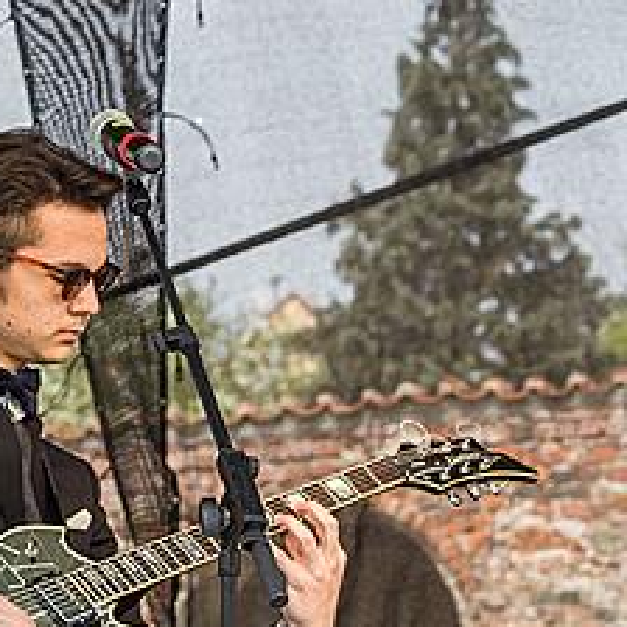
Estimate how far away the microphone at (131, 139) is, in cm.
569.0
